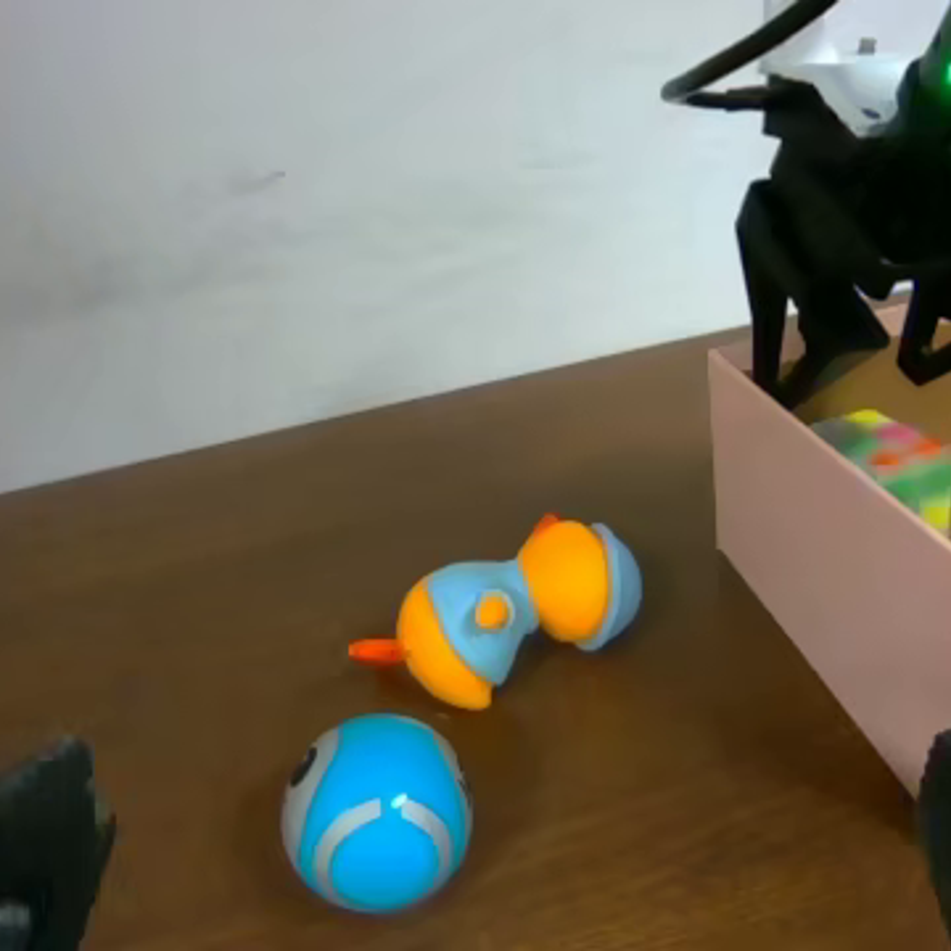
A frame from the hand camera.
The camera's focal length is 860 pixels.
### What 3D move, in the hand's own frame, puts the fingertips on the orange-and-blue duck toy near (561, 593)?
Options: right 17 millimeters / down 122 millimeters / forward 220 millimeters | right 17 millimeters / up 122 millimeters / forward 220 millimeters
right 17 millimeters / down 122 millimeters / forward 220 millimeters

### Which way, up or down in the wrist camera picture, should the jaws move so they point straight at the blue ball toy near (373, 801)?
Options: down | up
down

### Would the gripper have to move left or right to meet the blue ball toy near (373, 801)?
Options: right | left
left

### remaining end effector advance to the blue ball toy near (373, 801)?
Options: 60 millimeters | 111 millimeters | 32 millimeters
111 millimeters

